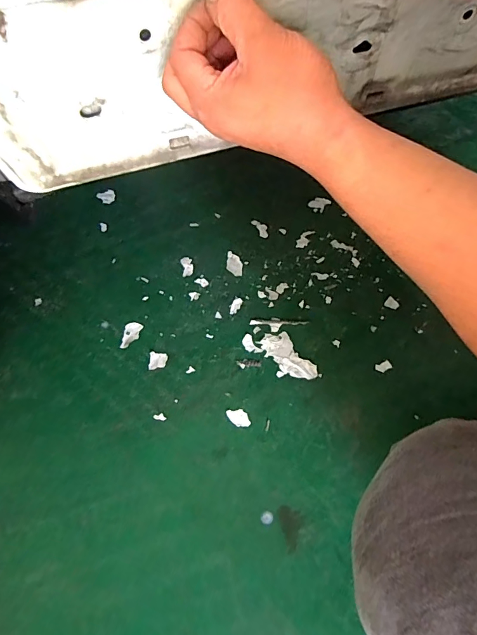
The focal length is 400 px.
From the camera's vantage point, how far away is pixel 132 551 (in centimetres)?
53.3

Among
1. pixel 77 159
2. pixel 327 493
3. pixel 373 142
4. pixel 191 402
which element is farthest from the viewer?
pixel 191 402

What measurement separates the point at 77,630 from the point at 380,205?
0.579 meters

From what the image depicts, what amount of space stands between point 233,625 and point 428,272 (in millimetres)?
476

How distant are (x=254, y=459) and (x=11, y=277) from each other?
0.554 m

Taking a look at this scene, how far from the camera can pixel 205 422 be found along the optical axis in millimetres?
611

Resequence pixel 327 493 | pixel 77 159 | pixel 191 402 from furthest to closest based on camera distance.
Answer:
pixel 191 402 → pixel 327 493 → pixel 77 159

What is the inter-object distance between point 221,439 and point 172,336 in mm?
193

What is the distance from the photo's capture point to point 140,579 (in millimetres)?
516

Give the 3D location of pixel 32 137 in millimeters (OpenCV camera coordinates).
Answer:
(-182, -160, 357)

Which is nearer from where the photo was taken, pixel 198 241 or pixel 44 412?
pixel 44 412

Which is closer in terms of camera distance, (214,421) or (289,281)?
(214,421)

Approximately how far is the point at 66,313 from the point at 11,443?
0.756 ft

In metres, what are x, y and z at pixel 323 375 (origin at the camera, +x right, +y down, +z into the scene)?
(0.135, 0.092, 0.638)

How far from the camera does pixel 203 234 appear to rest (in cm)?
80.0

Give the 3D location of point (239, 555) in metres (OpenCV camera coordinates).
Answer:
(0.001, 0.309, 0.524)

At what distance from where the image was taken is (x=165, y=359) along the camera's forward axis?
66.6cm

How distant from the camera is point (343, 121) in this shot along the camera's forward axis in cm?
25.9

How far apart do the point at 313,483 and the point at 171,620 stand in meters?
0.244

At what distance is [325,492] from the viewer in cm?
56.3

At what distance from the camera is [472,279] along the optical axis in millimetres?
237

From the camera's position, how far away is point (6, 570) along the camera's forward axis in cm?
52.1

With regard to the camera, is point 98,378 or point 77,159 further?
point 98,378
